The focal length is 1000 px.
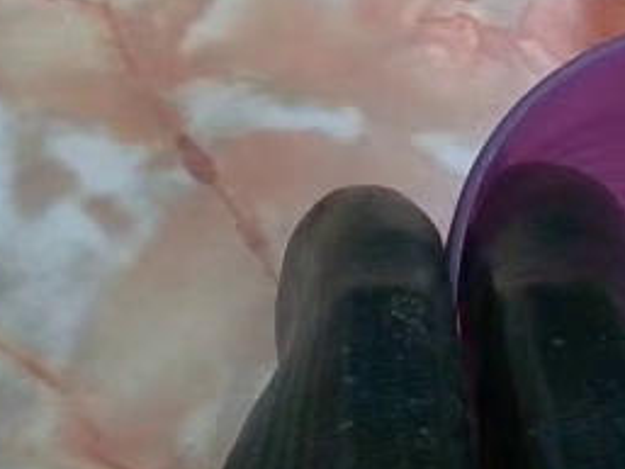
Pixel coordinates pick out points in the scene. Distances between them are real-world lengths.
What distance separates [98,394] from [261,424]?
118mm

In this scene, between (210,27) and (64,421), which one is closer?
(64,421)

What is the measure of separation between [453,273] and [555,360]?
0.078ft

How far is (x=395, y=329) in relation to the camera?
0.072m

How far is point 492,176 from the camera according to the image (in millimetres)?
100

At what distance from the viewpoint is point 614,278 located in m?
0.078

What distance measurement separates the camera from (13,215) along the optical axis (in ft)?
0.636

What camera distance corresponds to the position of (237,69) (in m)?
0.209

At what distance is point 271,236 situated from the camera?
0.193m

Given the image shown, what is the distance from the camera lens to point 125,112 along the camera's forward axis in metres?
0.204

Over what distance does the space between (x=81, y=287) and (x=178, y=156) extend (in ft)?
0.108

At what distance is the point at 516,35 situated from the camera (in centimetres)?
21.5

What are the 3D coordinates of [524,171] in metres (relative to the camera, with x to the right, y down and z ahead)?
(0.022, -0.007, 0.100)

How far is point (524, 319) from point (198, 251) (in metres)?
0.126

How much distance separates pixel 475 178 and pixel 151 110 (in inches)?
4.73

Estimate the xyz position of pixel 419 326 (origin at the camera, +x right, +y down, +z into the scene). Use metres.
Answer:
(0.008, 0.007, 0.073)

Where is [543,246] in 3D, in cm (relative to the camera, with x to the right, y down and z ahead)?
(2.0, 0.1, 8.3)

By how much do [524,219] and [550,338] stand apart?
23 mm

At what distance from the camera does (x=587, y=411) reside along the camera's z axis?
0.205 ft

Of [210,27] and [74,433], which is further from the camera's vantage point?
[210,27]
